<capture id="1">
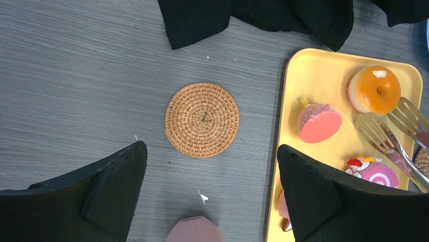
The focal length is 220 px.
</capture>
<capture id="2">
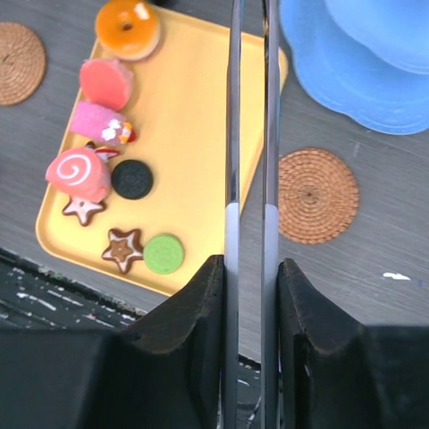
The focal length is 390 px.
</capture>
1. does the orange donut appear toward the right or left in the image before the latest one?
Right.
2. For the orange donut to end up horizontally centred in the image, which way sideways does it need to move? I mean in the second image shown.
Right.
